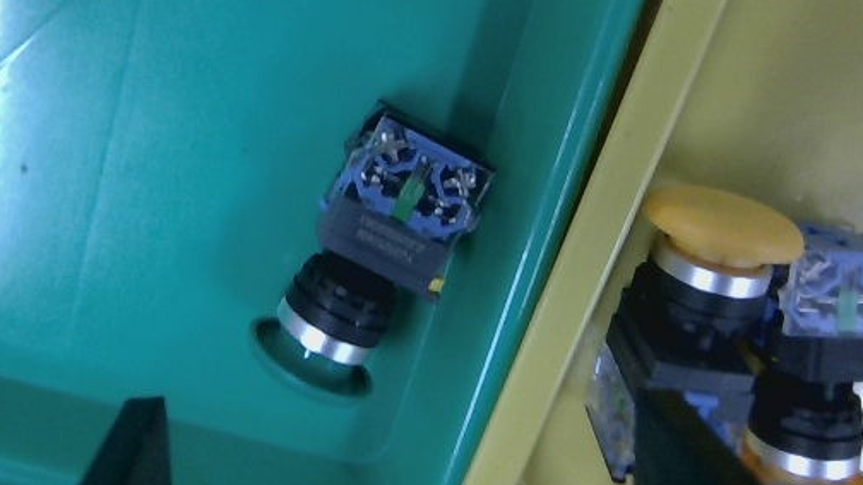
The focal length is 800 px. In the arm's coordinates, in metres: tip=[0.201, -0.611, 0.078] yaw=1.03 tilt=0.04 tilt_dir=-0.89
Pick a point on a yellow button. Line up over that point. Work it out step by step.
Yellow button: pixel (720, 228)
Going straight down, the gripper lands at: (385, 316)
Error right in the picture ≈ 0.083 m
Error up in the picture ≈ 0.025 m
Picture right, in the arm's axes = (cos(yaw), sin(yaw)) = (cos(1.03), sin(1.03)) = (0.515, 0.857)
Picture up, in the arm's axes = (-sin(yaw), cos(yaw)) = (-0.857, 0.515)
Move = error right × picture right + error up × picture up = 0.083 × (0.515, 0.857) + 0.025 × (-0.857, 0.515) = (0.021, 0.084) m
Target = tip + move = (0.201, -0.611) + (0.021, 0.084) = (0.222, -0.527) m
Distance to move = √(0.021² + 0.084²) = 0.087 m
Already lined up (within 0.02 m)? 0.087 ≥ 0.02, so no
